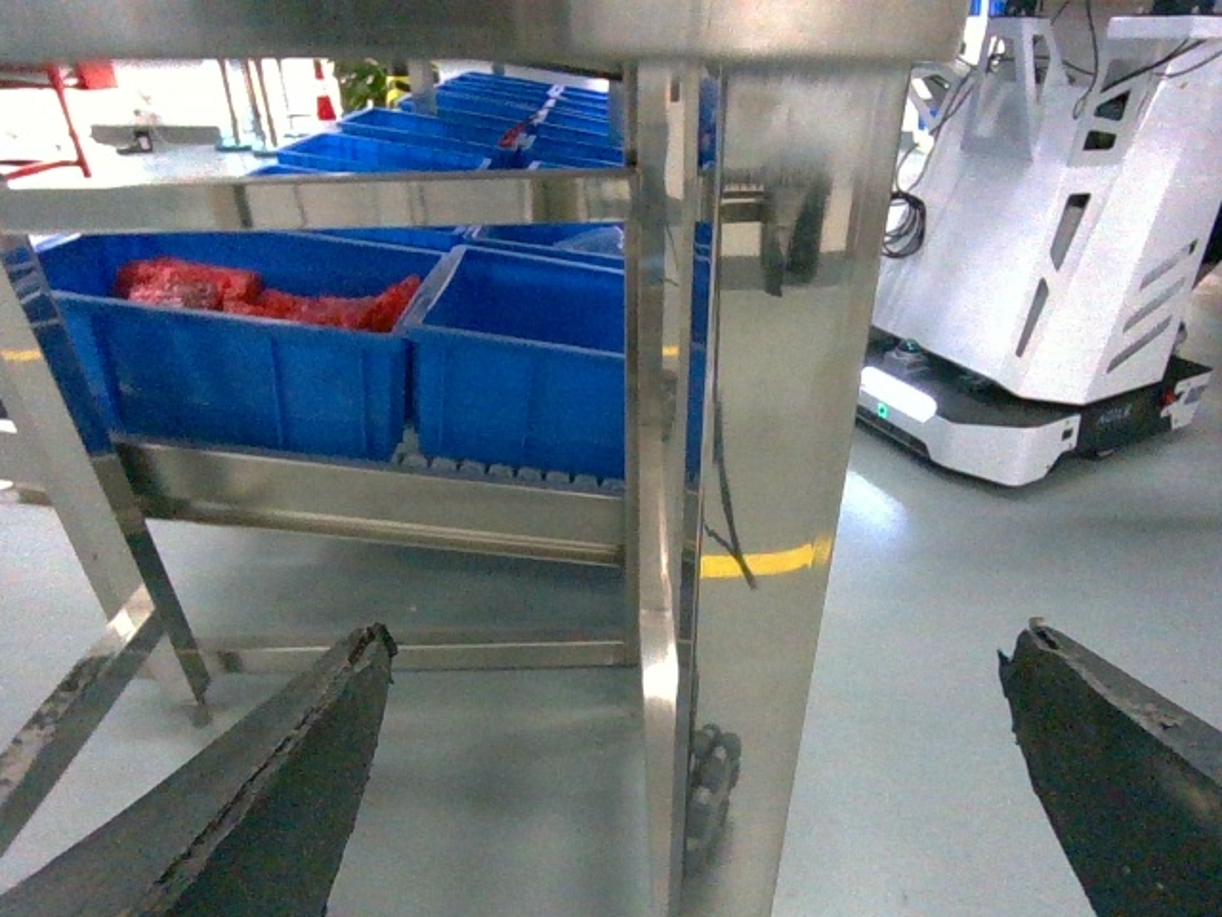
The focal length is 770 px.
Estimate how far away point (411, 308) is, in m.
0.899
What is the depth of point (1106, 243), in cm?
124.7
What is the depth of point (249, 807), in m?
0.073
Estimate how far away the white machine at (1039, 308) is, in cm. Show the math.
Physical size ≈ 69.7 cm
Edges: (1028, 482), (1056, 45)
Size in pixels = √((1056 - 1028)² + (482 - 45)²) = 438 px
Distance from the camera = focal length × physical size / size in pixels = 770 × 69.7 / 438 = 122.5 cm
